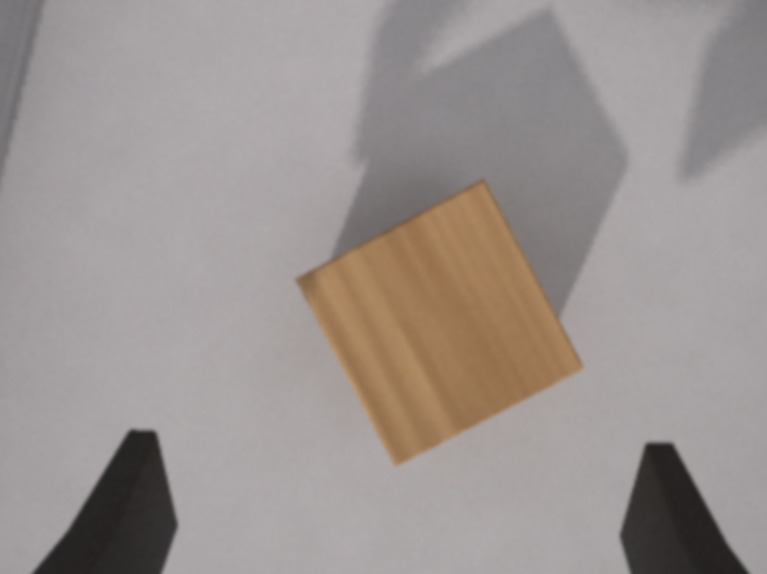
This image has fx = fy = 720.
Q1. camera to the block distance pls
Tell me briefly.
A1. It's about 14.0 centimetres away.

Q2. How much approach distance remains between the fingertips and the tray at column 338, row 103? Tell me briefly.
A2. 9.7 centimetres along the approach axis.

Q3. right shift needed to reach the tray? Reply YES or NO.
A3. NO

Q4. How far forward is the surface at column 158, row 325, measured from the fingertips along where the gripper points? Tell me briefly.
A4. Roughly 6.8 centimetres ahead of the tips.

